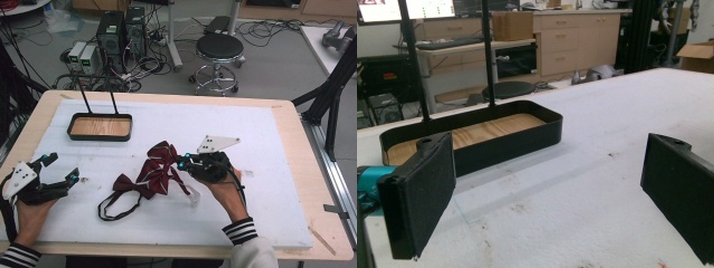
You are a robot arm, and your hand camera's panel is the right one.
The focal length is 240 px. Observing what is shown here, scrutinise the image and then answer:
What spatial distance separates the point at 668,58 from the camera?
336.3 centimetres

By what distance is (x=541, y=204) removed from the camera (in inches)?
8.00

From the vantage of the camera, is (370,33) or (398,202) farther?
(370,33)

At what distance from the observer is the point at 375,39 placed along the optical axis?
2443 mm

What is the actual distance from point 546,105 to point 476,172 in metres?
0.217

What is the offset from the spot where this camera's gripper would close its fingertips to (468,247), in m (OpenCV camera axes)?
(-0.051, 0.071, 0.052)

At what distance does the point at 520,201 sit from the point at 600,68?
2566 millimetres

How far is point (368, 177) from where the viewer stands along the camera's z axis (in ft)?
0.237

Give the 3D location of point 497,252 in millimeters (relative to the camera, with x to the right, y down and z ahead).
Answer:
(-26, 80, 162)

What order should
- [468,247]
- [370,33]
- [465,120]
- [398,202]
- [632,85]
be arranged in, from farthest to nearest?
[370,33]
[632,85]
[465,120]
[468,247]
[398,202]

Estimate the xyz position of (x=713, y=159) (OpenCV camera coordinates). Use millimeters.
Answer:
(188, 27, 263)

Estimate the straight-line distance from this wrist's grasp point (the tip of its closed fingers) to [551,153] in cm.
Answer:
16.7

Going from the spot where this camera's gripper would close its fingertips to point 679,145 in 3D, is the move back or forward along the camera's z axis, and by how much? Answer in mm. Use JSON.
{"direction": "back", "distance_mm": 36}

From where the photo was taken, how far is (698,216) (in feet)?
0.213

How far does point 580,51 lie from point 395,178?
3.403m

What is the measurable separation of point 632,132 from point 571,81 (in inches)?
103.20

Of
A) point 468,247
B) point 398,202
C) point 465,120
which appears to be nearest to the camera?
point 398,202

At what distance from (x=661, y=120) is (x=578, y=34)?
3.030 meters

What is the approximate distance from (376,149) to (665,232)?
1.058ft

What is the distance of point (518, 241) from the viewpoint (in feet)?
0.557

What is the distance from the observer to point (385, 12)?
4.383 ft

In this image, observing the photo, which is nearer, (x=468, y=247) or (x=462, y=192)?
(x=468, y=247)

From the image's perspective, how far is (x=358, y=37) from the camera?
2.378m

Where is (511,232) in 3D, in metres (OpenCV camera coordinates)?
(-0.018, 0.073, 0.177)

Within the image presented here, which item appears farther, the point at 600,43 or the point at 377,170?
the point at 600,43

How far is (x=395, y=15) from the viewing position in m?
1.378

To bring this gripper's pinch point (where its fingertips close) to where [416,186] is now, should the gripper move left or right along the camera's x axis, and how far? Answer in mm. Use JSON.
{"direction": "left", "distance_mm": 38}
